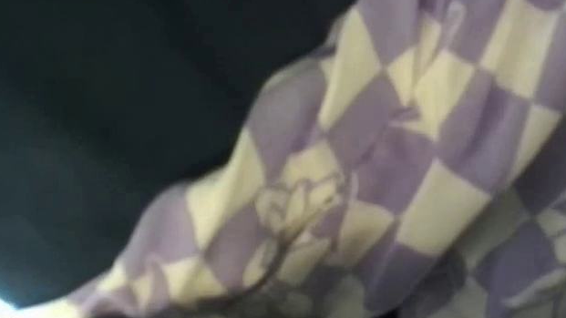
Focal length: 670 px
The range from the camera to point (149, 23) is 11 cm.
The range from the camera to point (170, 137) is 11 cm.
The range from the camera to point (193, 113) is 11 cm.
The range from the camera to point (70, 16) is 11 cm.
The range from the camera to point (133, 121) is 11 cm.
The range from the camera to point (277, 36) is 11 cm.
